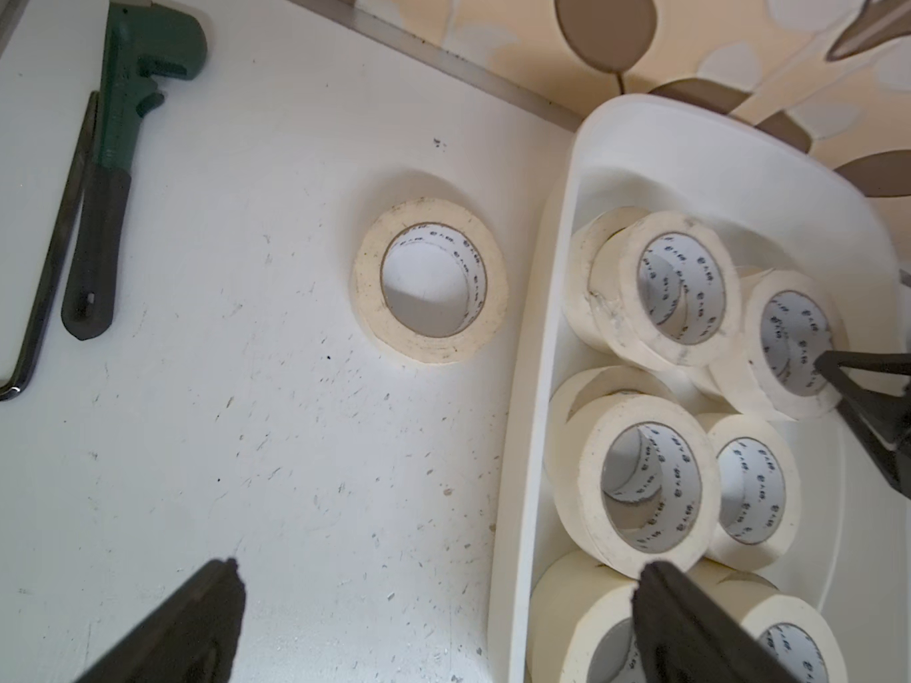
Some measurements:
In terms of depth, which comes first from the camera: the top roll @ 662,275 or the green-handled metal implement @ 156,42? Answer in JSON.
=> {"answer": "green-handled metal implement"}
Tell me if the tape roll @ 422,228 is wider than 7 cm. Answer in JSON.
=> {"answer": true}
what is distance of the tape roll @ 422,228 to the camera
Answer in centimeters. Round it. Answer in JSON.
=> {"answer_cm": 33}
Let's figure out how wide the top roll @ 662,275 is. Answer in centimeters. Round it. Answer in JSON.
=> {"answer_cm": 12}
